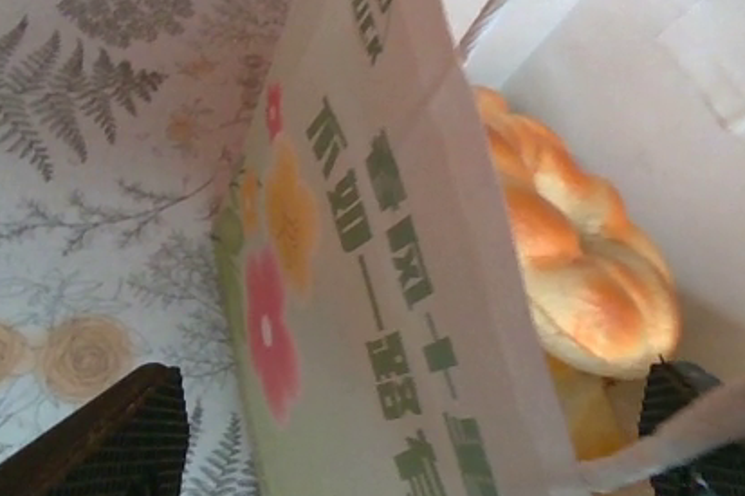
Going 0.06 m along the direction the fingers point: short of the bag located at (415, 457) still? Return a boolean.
false
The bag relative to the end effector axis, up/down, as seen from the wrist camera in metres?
down 0.064 m
